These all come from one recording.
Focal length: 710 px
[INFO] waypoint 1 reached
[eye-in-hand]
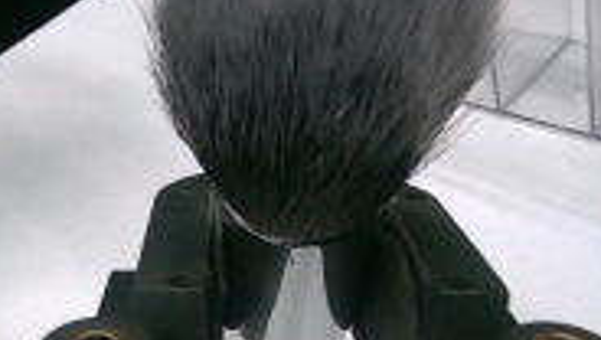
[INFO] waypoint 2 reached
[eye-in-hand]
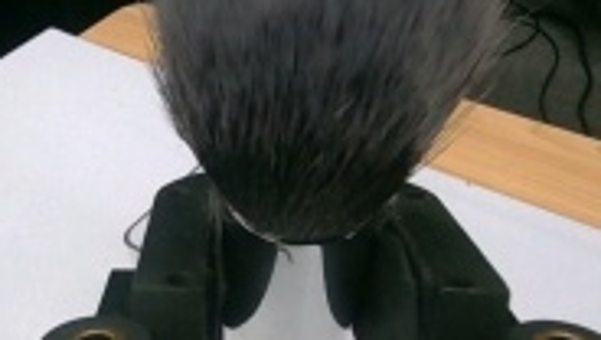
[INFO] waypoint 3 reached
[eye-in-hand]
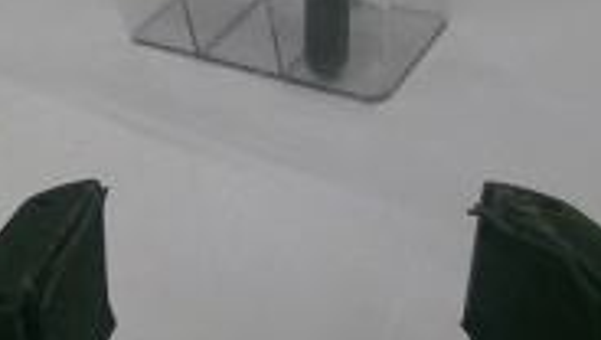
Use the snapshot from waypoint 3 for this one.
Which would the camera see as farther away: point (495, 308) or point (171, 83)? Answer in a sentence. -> It would be point (171, 83).
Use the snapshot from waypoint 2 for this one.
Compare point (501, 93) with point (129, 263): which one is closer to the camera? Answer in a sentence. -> That's point (129, 263).
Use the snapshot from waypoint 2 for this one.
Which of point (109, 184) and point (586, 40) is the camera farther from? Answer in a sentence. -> The more distant is point (586, 40).
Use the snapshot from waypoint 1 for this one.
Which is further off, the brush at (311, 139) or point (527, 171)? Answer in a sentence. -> Point (527, 171), it's more distant.
